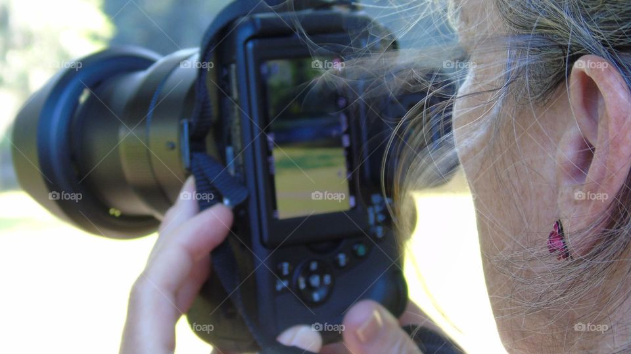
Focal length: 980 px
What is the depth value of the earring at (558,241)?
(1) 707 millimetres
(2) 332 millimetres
2
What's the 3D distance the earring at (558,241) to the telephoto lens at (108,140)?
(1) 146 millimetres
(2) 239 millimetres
2
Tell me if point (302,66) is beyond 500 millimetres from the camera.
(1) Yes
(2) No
2
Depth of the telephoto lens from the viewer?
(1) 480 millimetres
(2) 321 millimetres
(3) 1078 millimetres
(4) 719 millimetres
1
